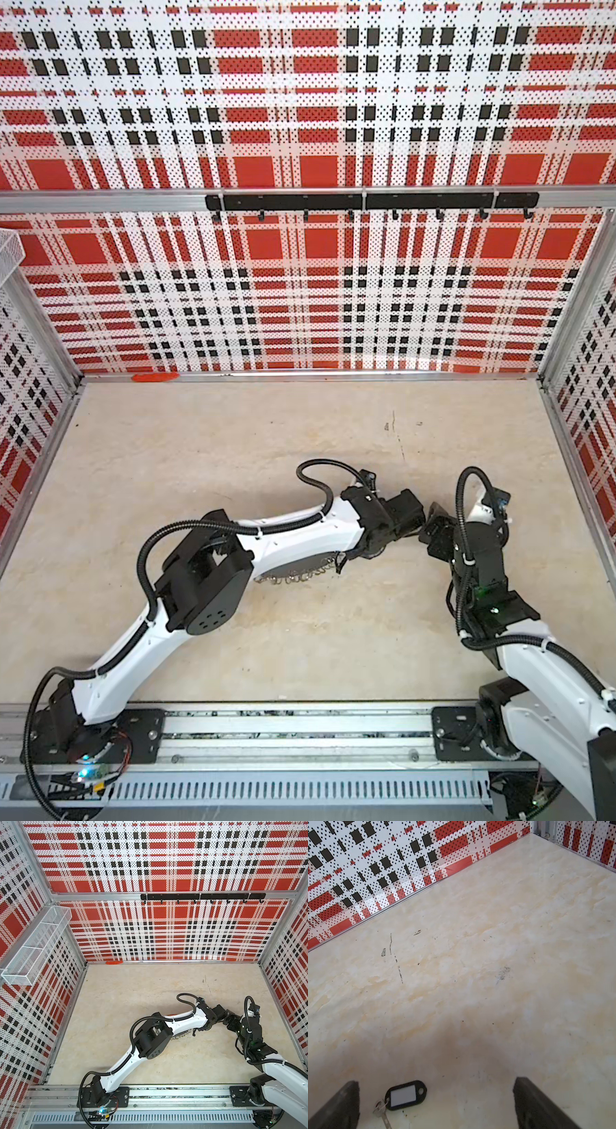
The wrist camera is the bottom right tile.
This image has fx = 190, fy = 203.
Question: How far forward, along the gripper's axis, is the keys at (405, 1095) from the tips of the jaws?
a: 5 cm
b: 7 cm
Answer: b: 7 cm

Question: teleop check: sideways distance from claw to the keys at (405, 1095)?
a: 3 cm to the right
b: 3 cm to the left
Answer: b: 3 cm to the left

